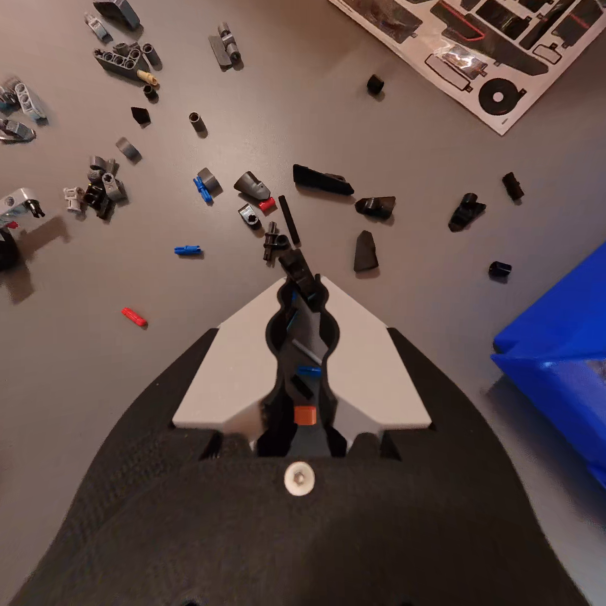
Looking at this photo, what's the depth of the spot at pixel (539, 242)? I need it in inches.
Roughly 6.0 in from the viewpoint.

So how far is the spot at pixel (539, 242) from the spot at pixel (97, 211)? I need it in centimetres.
27.6 cm or so.

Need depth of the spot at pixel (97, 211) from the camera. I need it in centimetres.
It's 16.6 cm away.

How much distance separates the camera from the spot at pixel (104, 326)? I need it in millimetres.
Close to 158 mm.

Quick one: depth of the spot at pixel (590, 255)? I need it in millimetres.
Its depth is about 146 mm.

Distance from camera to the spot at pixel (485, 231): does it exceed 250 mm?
No

